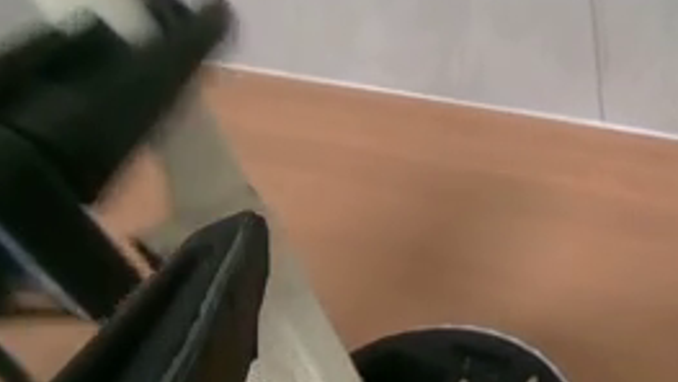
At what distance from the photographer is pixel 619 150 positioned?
2.622ft

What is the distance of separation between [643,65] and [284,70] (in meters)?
0.450

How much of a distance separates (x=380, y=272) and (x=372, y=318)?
0.063 metres

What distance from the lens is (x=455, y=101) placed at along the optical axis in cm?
92.1

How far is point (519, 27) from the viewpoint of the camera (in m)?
0.809

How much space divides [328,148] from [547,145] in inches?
9.63

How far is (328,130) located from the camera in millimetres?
974

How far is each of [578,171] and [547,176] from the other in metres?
0.031

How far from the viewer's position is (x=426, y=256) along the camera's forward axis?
2.548 feet

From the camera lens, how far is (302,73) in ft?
3.402

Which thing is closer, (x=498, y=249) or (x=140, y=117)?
(x=140, y=117)

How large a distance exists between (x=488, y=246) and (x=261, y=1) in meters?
0.409

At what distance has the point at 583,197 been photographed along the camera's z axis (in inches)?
30.50

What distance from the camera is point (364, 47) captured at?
37.36 inches

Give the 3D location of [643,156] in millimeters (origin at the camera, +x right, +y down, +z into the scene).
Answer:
(292, -35, 785)

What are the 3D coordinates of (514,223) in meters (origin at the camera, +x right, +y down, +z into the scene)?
(0.162, 0.030, 0.775)

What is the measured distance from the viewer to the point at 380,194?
870mm

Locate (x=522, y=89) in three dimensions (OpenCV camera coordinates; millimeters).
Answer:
(186, -104, 857)

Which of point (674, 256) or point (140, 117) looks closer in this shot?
point (140, 117)
